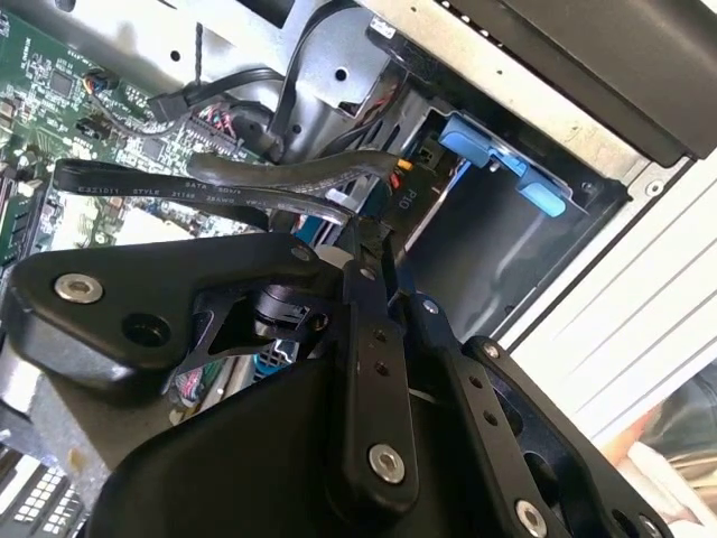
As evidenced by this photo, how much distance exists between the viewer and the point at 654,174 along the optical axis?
13.2cm

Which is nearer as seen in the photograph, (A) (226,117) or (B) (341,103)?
(B) (341,103)

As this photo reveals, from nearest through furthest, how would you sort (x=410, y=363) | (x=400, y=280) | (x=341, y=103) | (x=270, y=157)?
(x=410, y=363)
(x=400, y=280)
(x=341, y=103)
(x=270, y=157)

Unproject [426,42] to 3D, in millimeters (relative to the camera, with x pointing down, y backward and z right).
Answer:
(-59, -115, 18)

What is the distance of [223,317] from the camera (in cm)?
9.5

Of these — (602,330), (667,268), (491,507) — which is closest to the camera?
(491,507)

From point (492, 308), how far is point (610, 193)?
6.4cm

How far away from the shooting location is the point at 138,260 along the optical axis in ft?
0.262

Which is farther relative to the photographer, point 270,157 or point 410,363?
point 270,157

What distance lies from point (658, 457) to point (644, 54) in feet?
1.917

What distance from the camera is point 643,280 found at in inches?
13.41

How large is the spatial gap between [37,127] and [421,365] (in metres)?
0.290

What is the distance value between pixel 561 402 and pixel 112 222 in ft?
1.312

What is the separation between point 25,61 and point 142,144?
0.075 m

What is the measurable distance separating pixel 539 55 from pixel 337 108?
0.096m

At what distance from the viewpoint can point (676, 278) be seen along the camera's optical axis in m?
0.340

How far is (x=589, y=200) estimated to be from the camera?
5.92 inches

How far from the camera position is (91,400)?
0.211 feet

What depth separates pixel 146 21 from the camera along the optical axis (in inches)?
10.00

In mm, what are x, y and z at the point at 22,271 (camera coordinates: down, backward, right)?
(1, -66, -50)

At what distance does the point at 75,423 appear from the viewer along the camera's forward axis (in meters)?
0.061

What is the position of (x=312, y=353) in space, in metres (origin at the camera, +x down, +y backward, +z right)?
(0.020, -0.104, -0.011)
